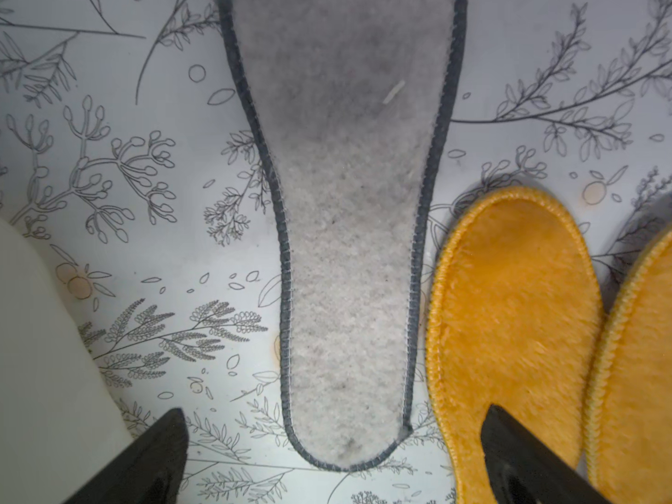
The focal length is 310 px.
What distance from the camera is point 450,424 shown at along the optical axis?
145mm

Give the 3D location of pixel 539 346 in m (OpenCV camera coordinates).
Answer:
(0.086, 0.037, 0.133)

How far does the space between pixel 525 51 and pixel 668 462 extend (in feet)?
0.583

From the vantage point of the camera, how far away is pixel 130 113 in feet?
0.390

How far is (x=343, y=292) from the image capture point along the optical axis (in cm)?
13.4

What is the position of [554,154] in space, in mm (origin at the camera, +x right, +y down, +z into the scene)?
(85, -35, 121)

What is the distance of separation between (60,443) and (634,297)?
8.64 inches

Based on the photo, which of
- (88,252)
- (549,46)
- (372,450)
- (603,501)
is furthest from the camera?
(372,450)

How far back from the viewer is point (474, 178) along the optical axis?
0.124 metres

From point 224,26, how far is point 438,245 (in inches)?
4.43

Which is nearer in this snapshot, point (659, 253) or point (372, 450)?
point (659, 253)

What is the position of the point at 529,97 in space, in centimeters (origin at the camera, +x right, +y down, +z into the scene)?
(7.2, -5.4, 11.6)

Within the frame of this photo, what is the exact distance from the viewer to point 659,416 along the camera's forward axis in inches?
5.35

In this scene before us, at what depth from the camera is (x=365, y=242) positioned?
5.04 inches

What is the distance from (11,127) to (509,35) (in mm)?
193

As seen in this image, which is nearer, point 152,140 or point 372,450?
point 152,140

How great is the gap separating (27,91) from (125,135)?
0.039 metres

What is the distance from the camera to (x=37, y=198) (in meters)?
0.127

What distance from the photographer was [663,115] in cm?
11.7

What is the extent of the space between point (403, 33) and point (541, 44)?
5.0 centimetres

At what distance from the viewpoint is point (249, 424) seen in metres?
0.156

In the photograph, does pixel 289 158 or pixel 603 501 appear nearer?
pixel 603 501

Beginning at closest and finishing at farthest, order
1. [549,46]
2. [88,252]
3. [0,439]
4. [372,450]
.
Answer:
1. [0,439]
2. [549,46]
3. [88,252]
4. [372,450]
